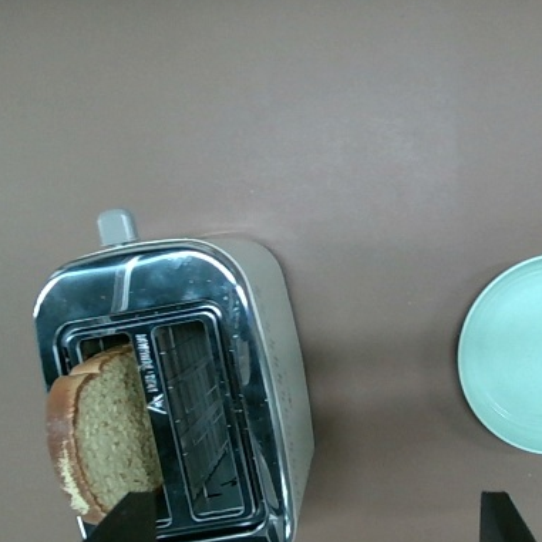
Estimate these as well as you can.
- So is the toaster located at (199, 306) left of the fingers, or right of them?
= left
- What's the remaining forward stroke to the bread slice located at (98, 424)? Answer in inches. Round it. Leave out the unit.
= 7
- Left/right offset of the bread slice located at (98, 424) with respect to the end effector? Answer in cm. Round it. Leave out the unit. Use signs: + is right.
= -15
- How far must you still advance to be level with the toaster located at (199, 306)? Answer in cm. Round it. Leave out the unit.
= 20
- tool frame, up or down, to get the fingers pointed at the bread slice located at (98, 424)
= down
